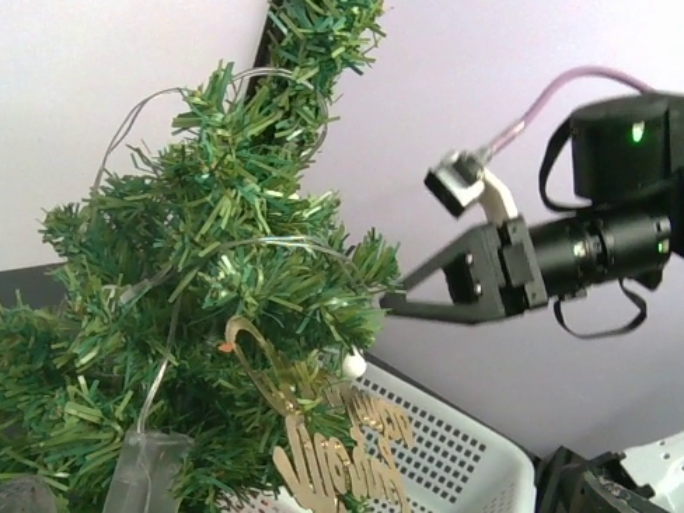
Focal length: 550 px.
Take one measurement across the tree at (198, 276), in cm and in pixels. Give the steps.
True size ≈ 13.5 cm
Opposite edges: (88, 196), (324, 369)
Size in the image = √((324 − 88)² + (369 − 196)²) = 293 px
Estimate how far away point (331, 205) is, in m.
0.313
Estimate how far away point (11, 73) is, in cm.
65.1
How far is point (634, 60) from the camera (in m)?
0.695
